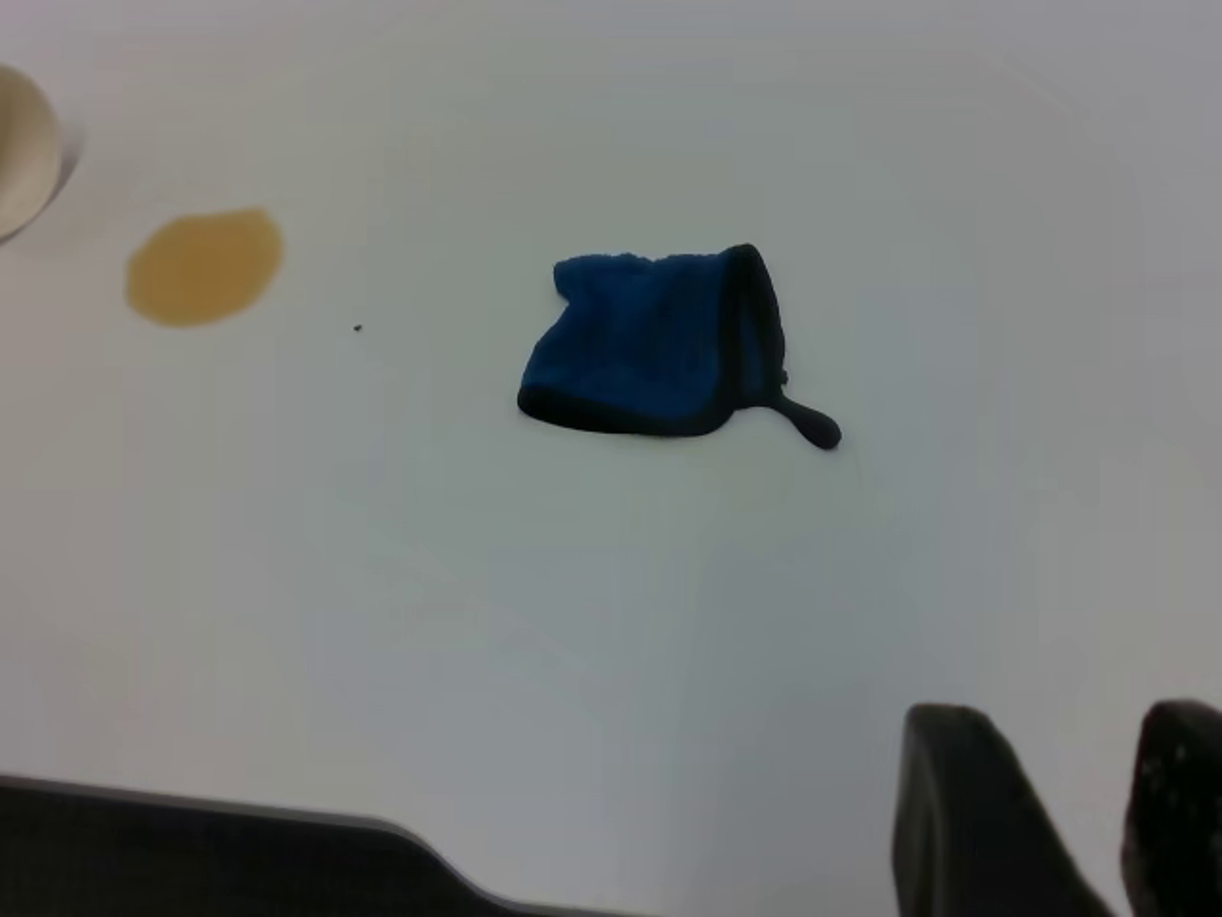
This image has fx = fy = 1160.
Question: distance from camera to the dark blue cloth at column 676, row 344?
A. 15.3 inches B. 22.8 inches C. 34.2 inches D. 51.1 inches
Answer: B. 22.8 inches

